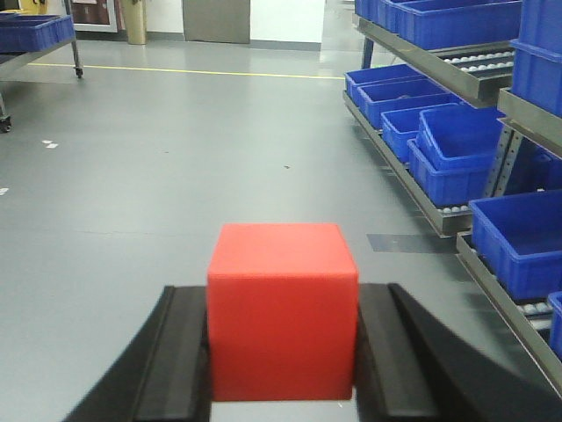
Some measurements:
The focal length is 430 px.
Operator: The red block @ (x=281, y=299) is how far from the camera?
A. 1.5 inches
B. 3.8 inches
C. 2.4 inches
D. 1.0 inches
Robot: B. 3.8 inches
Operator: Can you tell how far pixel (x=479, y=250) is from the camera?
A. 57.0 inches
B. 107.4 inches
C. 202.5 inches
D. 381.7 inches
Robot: A. 57.0 inches
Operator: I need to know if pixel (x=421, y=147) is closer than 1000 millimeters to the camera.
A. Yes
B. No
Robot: B. No
